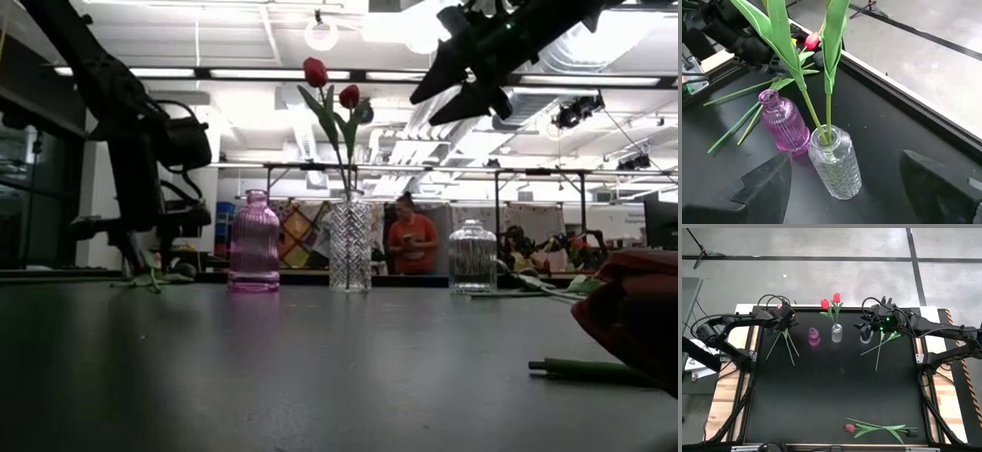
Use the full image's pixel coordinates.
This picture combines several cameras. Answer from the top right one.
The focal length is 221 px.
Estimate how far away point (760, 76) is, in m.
0.57
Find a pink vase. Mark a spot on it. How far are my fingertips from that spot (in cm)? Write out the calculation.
Where the fingertips would meet: pixel (851, 159), depth ~ 10.9 cm
Pink vase: pixel (781, 122), depth ~ 34.0 cm
Ahead = object depth - fingertip depth = 34.0 - 10.9 = 23.1 cm
Right of the fingertips ~ -8.5 cm
Down from the fingertips ~ -1.8 cm
Straight-line distance = sqrt(ahead**2 + right**2 + down**2) = sqrt(23.1**2 + (-8.5)**2 + (-1.8)**2) = 24.7 cm
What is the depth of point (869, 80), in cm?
46.7
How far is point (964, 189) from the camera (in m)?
0.07
